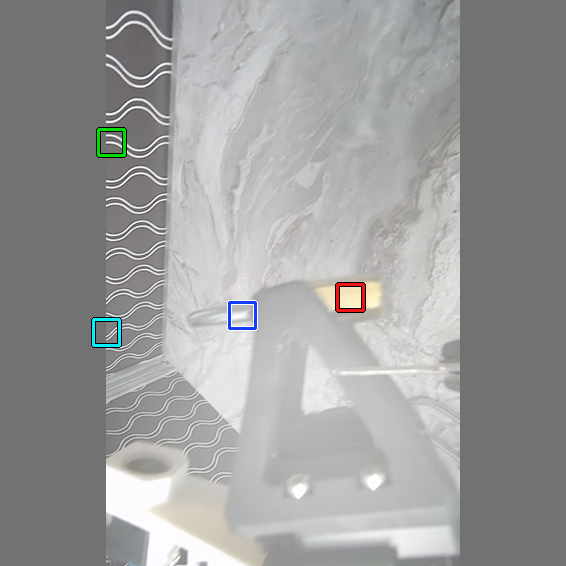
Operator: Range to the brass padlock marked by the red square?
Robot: 11.8 cm.
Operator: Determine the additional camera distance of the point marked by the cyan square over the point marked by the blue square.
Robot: 54.7 cm.
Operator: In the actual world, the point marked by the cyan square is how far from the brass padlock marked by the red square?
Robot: 65.8 cm.
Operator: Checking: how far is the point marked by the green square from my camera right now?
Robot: 52.7 cm.
